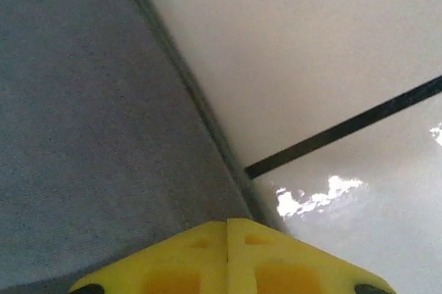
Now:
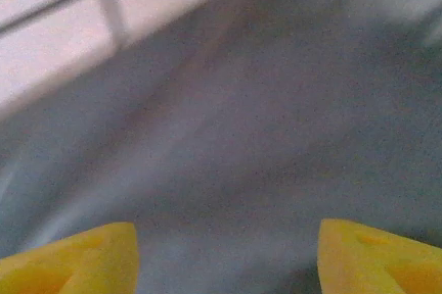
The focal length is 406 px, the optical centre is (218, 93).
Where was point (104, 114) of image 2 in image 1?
out of view
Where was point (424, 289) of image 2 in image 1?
on the gripper
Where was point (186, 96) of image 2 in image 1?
out of view
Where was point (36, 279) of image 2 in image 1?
on the gripper
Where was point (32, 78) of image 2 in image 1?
out of view
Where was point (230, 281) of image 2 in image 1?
out of view
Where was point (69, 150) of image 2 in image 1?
out of view
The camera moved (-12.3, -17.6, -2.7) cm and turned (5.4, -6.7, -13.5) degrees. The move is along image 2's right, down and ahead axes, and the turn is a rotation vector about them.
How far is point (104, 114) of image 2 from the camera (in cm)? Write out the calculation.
In image 1: out of view, so can't triangulate
Depth ~ 17.1 cm
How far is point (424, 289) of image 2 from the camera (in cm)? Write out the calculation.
In image 1: it moves with the camera, so can't triangulate
Depth ~ 7.2 cm
